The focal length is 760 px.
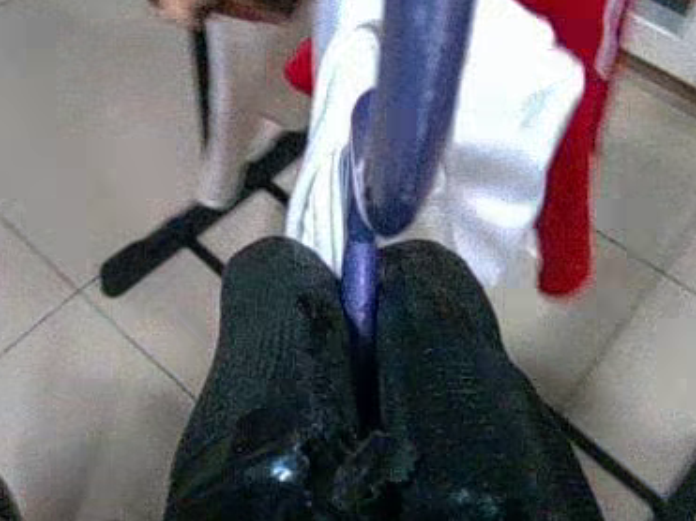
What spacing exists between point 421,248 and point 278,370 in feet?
0.08

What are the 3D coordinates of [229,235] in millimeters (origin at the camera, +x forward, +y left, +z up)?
(979, 154, 33)

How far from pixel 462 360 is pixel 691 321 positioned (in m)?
1.00

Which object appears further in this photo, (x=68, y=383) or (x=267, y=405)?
(x=68, y=383)

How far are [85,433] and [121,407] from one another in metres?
0.05

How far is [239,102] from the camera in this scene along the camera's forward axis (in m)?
0.73

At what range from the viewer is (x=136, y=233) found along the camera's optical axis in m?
0.99

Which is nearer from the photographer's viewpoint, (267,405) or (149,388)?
(267,405)

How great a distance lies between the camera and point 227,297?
82mm

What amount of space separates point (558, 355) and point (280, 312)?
91.4 centimetres

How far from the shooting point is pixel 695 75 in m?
1.19

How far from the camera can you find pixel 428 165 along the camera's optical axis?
7.1 cm

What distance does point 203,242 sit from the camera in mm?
978

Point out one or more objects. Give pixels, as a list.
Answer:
- purple hanger (419, 2)

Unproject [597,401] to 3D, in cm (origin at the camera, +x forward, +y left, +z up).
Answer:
(91.5, -28.9, -16.4)

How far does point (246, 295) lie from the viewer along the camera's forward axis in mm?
80

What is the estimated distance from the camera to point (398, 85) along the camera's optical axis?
63mm
